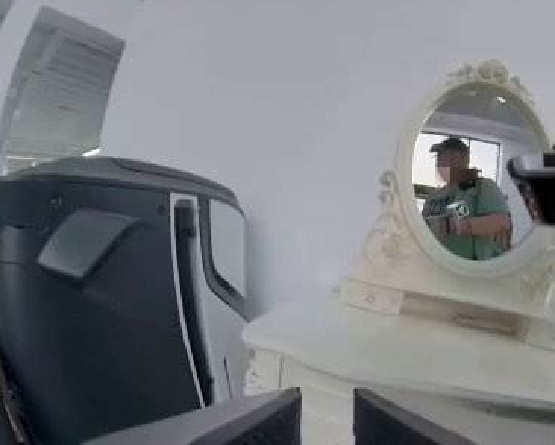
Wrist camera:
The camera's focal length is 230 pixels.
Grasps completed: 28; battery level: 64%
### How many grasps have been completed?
28 grasps

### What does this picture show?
A white dressing table with an ornate mirror stands against a pale wall beside a large dark grey object, and the mirror reflects a person in a cap and green shirt, with gripper jaws at the bottom edge.

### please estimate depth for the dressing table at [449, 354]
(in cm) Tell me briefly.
32.8 centimetres from the camera.

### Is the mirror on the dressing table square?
No, the mirror is oval.

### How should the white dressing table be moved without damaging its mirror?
Hold it by its solid lower body and keep it upright, without pulling on the mirror or its carved frame.

